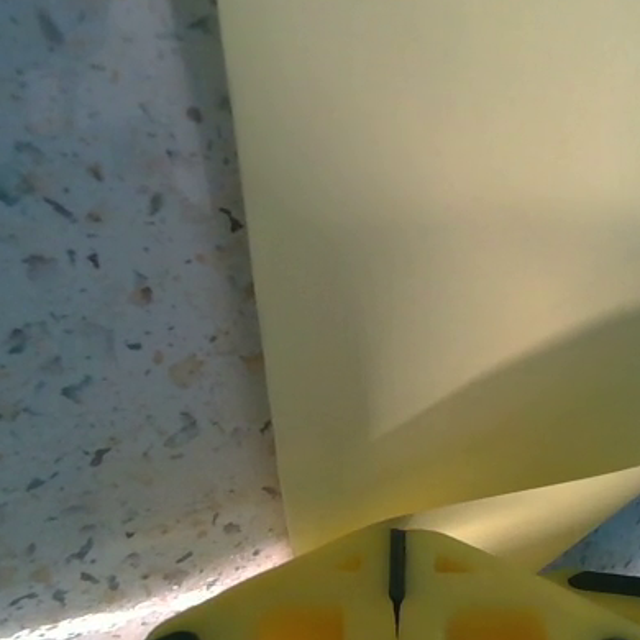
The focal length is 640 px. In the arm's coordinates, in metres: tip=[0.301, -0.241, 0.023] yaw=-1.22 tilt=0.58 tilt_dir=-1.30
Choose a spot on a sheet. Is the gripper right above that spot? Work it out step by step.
Sheet: at (489, 199)
Where the gripper would land: (360, 515)
Offset right in the image ~ 0.023 m
Offset up in the image ~ 0.047 m
Image right, in the arm's axes = (cos(yaw), sin(yaw)) = (cos(-1.22), sin(-1.22)) = (0.344, -0.939)
Image up, in the arm's axes = (-sin(yaw), cos(yaw)) = (0.939, 0.344)
Move = offset right * image right + offset up * image up = 0.023 * (0.344, -0.939) + 0.047 * (0.939, 0.344) = (0.052, -0.005) m
Goal = tip + move = (0.301, -0.241) + (0.052, -0.005) = (0.353, -0.246) m
Distance to move = sqrt(0.052**2 + (-0.005)**2) = 0.052 m
Lined up (within 0.02 m)? 0.052 >= 0.02, so no
